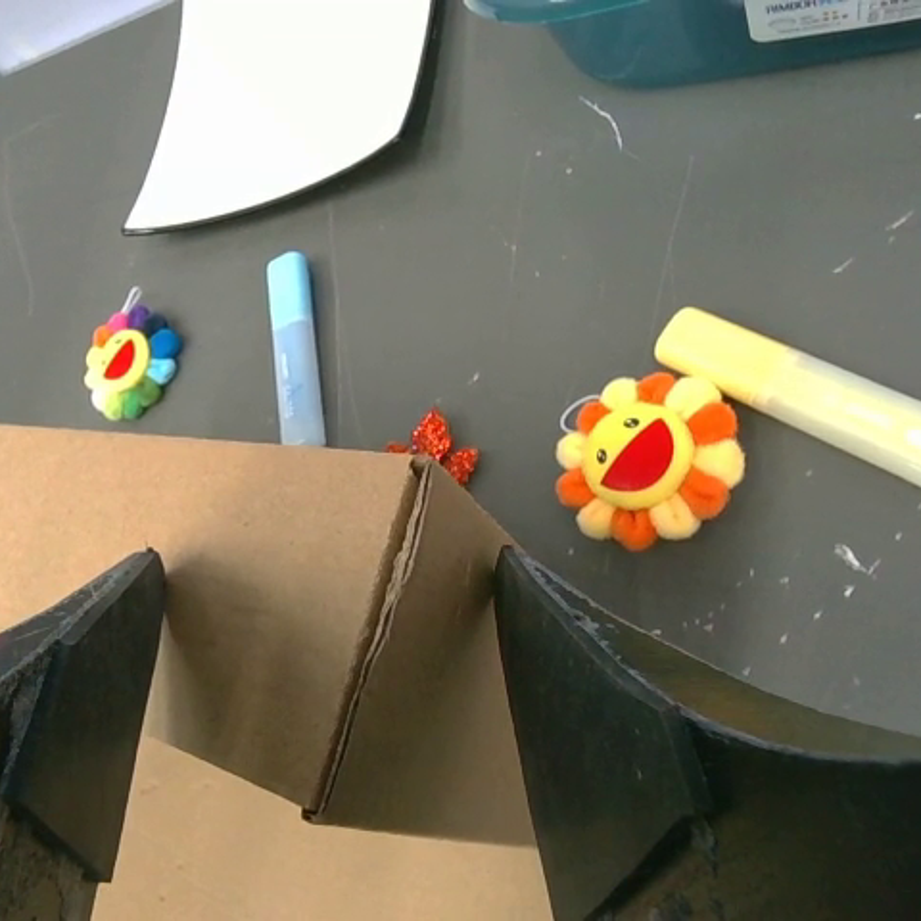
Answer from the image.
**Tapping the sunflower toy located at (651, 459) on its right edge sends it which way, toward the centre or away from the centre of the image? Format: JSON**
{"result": "toward the centre"}

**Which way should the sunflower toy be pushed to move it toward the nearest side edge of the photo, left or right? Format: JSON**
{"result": "right"}

